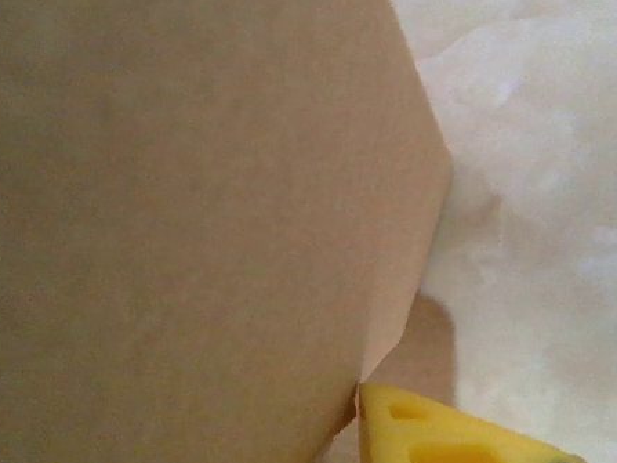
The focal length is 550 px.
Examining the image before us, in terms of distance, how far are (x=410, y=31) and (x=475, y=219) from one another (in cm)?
5.6

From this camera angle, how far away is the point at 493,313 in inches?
5.40

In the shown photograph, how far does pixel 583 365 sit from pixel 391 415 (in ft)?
0.241

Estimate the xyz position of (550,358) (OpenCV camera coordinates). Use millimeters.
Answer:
(59, 31, 131)

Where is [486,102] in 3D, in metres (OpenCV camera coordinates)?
(0.047, -0.034, 0.139)

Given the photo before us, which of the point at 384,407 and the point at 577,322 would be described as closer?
the point at 384,407

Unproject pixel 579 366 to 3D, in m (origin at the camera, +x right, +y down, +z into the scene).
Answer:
(0.065, 0.032, 0.128)

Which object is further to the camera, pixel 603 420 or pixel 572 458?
pixel 603 420

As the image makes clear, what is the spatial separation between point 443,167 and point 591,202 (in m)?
0.038

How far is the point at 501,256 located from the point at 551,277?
0.042 feet

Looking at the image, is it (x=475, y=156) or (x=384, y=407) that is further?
(x=475, y=156)

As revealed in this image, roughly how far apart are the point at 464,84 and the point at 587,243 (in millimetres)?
51

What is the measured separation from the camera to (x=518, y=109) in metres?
0.136

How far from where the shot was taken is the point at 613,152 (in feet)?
0.413

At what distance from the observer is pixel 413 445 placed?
2.77 inches

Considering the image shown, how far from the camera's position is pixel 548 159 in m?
0.132

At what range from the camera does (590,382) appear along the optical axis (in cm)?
12.7

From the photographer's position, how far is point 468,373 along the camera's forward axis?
5.48 inches

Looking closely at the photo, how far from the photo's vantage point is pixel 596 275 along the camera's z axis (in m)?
0.127

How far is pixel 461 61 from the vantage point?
14.2 cm
